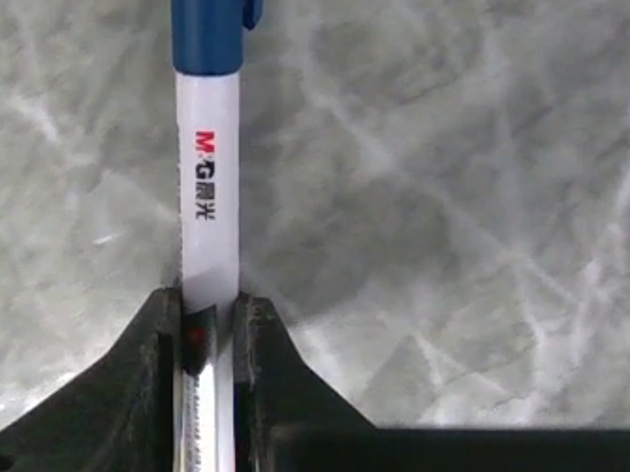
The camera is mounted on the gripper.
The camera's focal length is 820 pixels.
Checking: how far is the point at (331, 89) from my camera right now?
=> 134 mm
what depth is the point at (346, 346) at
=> 155 mm
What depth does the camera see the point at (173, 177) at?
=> 140 mm
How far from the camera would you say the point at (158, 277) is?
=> 148 mm
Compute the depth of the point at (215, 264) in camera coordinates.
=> 138 mm
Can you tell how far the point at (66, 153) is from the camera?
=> 137 mm
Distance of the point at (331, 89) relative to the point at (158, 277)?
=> 47 mm
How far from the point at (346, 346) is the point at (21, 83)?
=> 75 mm
